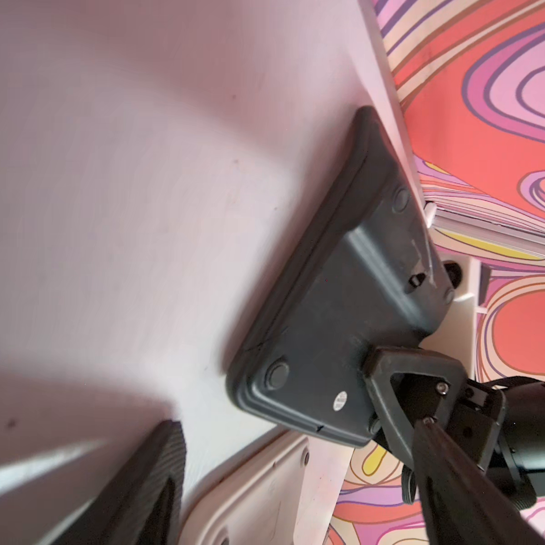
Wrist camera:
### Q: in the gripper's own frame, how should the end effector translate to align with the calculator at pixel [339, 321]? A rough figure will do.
Right by 12 mm, up by 3 mm.

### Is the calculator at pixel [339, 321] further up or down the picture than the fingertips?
Up.

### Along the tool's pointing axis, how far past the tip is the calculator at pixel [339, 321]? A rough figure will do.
55 mm.

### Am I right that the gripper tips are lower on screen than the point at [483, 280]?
Yes.

